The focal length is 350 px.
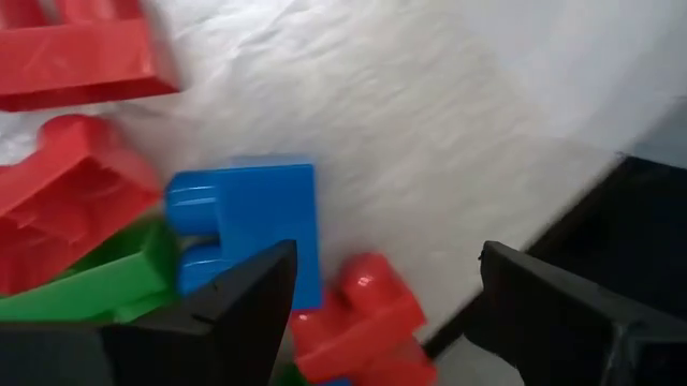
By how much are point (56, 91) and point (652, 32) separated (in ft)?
0.91

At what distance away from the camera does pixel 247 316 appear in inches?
2.78

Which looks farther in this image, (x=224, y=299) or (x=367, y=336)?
(x=367, y=336)

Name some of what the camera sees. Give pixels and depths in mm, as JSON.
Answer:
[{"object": "red block", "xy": [361, 311], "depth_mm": 161}, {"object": "blue block", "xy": [251, 232], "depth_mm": 139}]

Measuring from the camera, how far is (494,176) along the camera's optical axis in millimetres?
189

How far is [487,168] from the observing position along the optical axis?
0.19 m

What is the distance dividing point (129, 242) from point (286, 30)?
109mm

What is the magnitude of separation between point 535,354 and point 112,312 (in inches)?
5.89

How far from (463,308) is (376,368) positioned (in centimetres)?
7.0

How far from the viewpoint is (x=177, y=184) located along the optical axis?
138 mm

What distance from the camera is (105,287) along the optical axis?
0.435 ft

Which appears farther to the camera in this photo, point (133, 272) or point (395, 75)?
point (395, 75)

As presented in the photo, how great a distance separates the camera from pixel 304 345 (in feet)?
0.52

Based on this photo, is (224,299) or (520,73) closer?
(224,299)

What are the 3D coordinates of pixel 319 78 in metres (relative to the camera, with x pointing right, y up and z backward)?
(-0.012, 0.053, -0.156)

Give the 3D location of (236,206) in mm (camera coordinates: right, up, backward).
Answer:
(-43, -4, -136)

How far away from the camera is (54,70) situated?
0.10m

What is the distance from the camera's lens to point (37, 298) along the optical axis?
129mm
